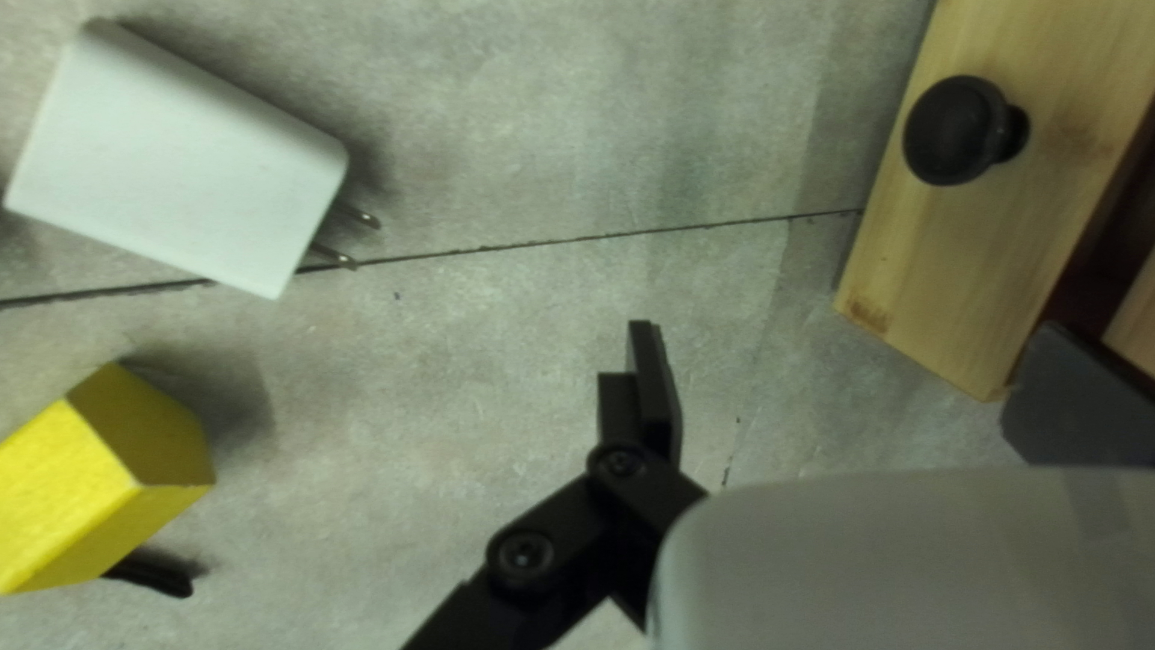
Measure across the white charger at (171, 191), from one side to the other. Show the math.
Real size ~ 4.0 cm
Opposite edges: (144, 255), (220, 79)
Apparent size = sqrt((220 - 144)**2 + (255 - 79)**2) = 192 px
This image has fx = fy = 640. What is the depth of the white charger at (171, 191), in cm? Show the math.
Distance from the camera = focal length * real size / apparent size = 640 * 4.0 / 192 = 13.3 cm
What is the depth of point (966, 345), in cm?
21.0
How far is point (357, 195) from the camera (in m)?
0.17
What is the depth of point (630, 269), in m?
0.22
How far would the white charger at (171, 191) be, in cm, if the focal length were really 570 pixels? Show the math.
Distance from the camera = focal length * real size / apparent size = 570 * 4.0 / 192 = 11.9 cm
